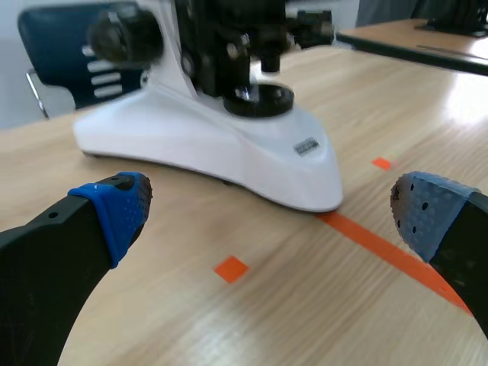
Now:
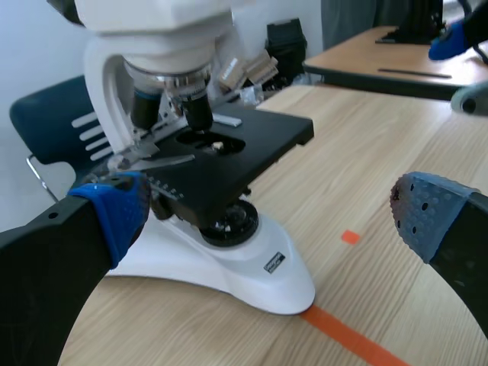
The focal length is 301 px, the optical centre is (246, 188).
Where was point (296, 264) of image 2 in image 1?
[329, 158]
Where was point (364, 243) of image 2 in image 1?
[398, 170]
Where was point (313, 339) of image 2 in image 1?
[335, 242]
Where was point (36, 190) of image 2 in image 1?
[32, 108]
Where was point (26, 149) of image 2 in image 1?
[28, 62]
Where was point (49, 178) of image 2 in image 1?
[47, 102]
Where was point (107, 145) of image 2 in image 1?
[116, 83]
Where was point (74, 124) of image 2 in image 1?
[84, 51]
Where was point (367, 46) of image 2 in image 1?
[406, 29]
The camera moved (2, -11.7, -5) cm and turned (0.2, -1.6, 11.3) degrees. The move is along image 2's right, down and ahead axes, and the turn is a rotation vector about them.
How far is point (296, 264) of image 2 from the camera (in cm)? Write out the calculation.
Match in image 1: (329, 158)
Lens distortion: small
Corrected for the turn = (329, 158) rotated by (-0.2, 1.6, -11.3) degrees = (331, 142)
Shift in y = 142 − 264 = -122 px
Pixels from centre = 142 − 188 = -46 px
Depth = (focal length × move down − pixels from centre × move ahead) ÷ shift = (301 × (-11.7) − (-46) × (-5)) ÷ (-122) = (-3521.7 − 230) ÷ (-122) = -3751.7 ÷ (-122) = 30.8 cm
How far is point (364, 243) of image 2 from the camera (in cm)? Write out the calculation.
Match in image 1: (398, 170)
Lens distortion: small
Corrected for the turn = (398, 170) rotated by (-0.2, 1.6, -11.3) degrees = (402, 140)
Shift in y = 140 − 243 = -103 px
Pixels from centre = 140 − 188 = -48 px
Depth = (focal length × move down − pixels from centre × move ahead) ÷ shift = (301 × (-11.7) − (-48) × (-5)) ÷ (-103) = (-3521.7 − 240) ÷ (-103) = -3761.7 ÷ (-103) = 36.5 cm
